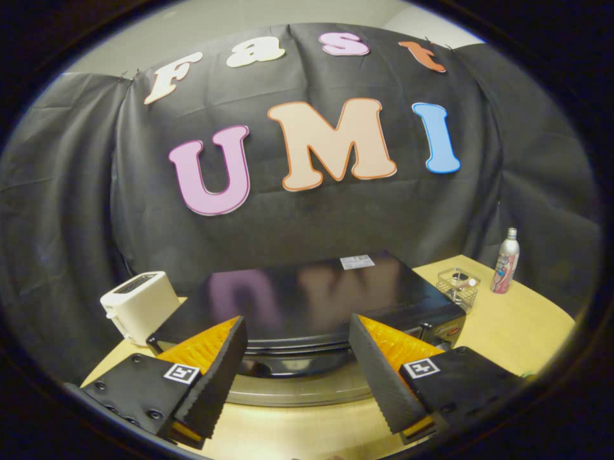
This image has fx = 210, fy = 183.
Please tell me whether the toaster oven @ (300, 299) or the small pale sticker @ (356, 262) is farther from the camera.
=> The small pale sticker, by depth.
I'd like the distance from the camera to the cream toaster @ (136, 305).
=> 12.5 in, roughly.
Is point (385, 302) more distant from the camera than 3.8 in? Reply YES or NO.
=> YES
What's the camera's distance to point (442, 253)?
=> Roughly 26.7 in from the viewpoint.
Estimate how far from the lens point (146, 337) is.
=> Point (146, 337) sits about 12.3 in away.
